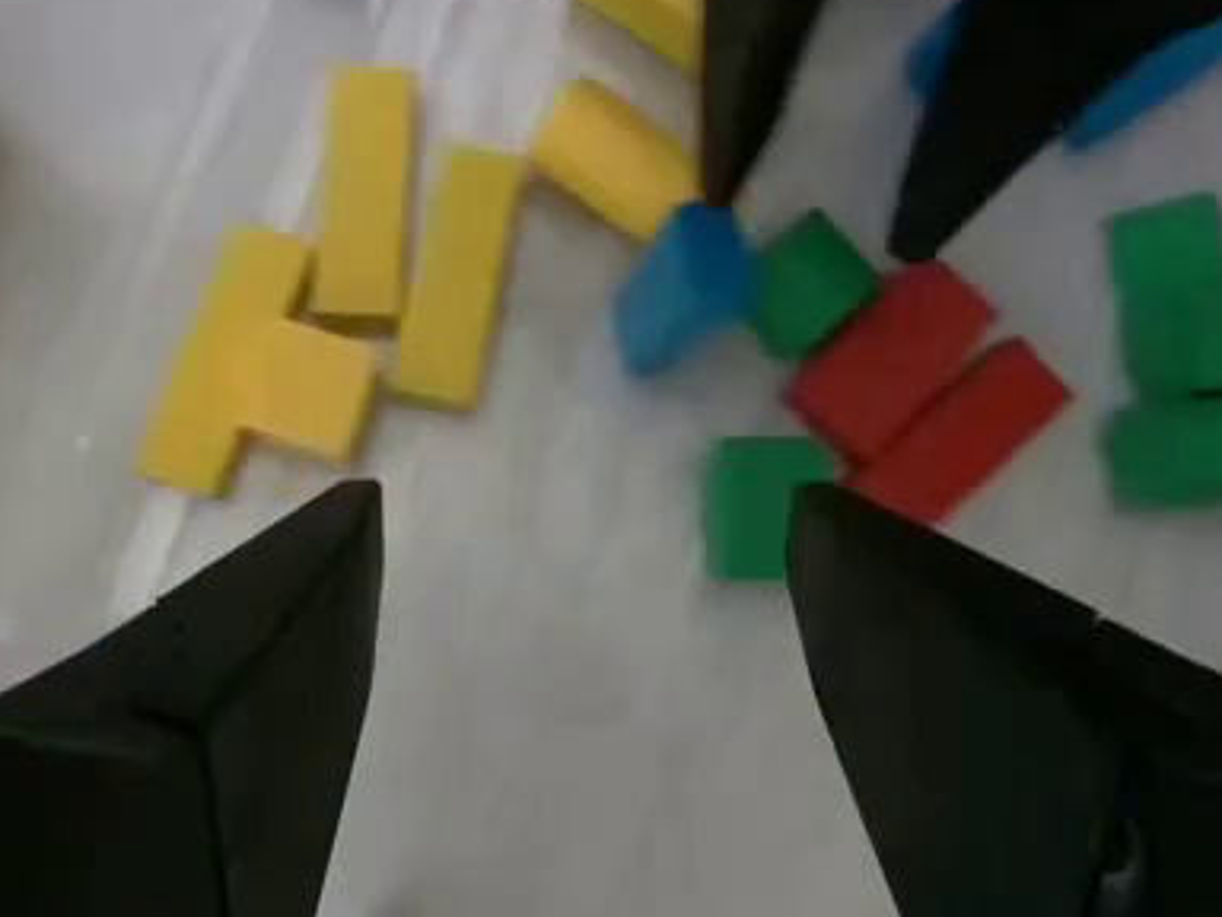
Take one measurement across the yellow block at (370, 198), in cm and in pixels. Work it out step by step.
True span ≈ 2.8 cm
Edge pixels: (313, 194), (411, 201)
Span in the image = √((411 - 313)² + (201 - 194)²) = 98 px
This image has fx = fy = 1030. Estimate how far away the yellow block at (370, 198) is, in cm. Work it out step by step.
Depth = focal length · true span / span in the image = 1030 · 2.8 / 98 = 29.4 cm
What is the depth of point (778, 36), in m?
0.184
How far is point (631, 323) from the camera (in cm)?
28.0
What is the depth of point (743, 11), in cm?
18.9
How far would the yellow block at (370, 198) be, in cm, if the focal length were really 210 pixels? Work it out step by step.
Depth = focal length · true span / span in the image = 210 · 2.8 / 98 = 6.0 cm
